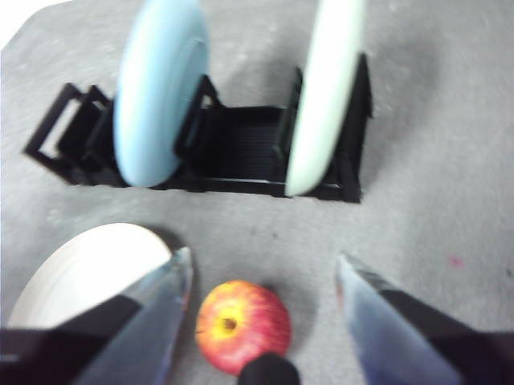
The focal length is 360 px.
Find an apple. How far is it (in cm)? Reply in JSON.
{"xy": [242, 324], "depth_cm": 26.2}
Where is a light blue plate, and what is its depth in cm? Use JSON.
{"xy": [157, 93], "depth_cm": 29.0}
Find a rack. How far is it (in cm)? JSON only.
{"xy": [242, 149], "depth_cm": 42.8}
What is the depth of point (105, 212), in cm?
45.7
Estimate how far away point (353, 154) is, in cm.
31.1
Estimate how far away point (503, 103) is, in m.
0.353
